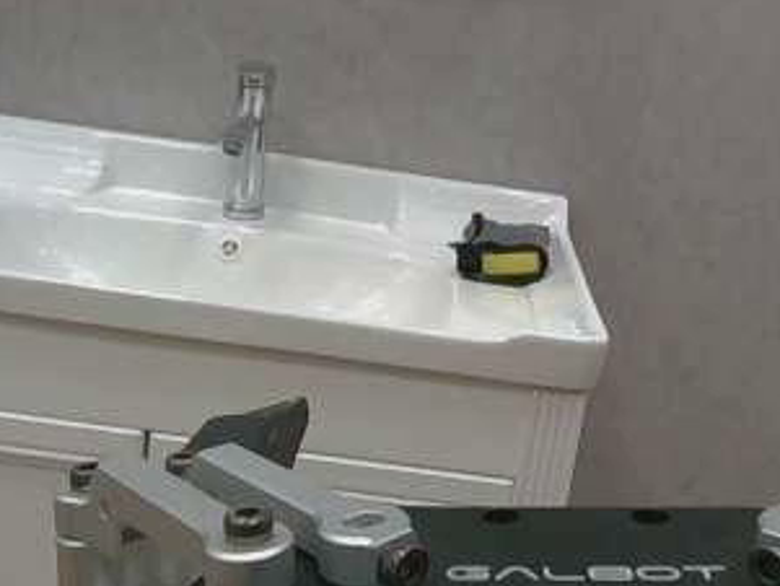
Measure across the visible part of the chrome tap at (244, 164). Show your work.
True size ≈ 19.5 cm
Endpoints: (240, 219), (252, 64)
Apparent size = √((252 − 240)² + (219 − 64)²) = 155 px
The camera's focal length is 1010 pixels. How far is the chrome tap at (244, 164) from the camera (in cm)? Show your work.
Distance = focal length × true size / apparent size = 1010 × 19.5 / 155 = 127.1 cm
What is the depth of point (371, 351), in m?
0.879
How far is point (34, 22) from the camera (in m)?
1.268
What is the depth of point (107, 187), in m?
1.272
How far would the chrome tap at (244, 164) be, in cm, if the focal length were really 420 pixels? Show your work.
Distance = focal length × true size / apparent size = 420 × 19.5 / 155 = 52.8 cm
